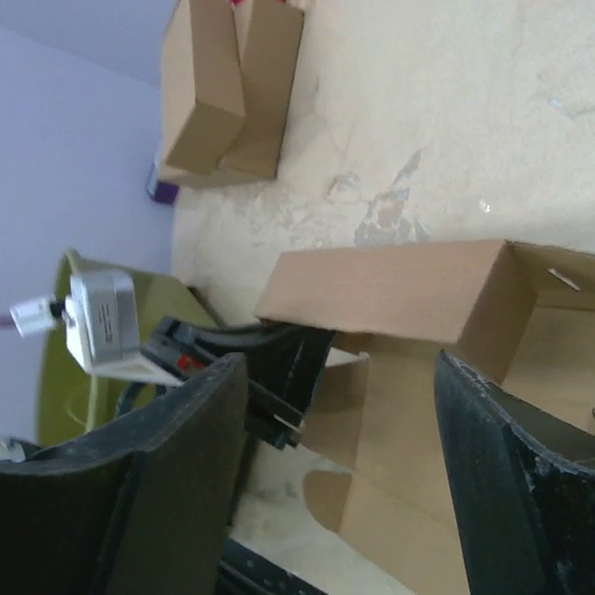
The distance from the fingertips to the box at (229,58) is 44.6 centimeters.
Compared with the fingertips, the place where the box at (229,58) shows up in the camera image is higher.
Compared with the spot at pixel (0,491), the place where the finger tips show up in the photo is higher.
